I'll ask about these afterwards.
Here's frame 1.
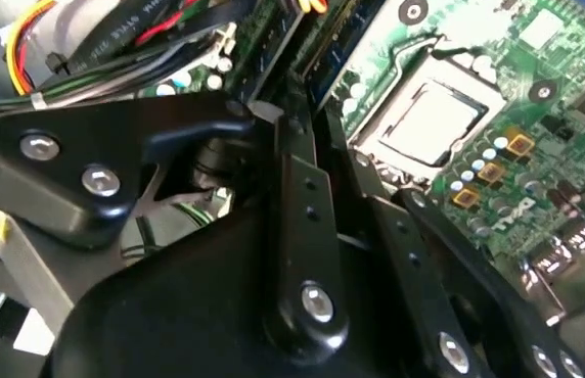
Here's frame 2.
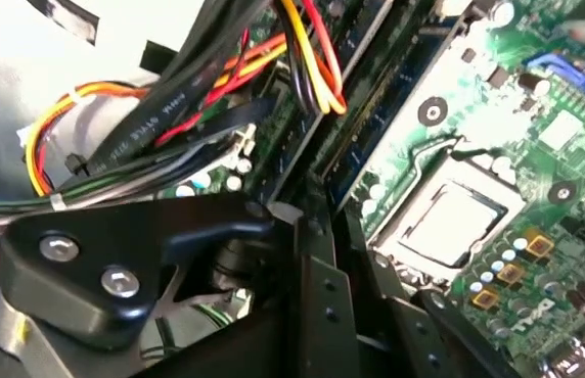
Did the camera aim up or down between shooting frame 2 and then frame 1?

down

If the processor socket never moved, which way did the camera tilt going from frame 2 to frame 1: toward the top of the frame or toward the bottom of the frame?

toward the bottom of the frame

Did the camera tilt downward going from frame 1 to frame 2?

no

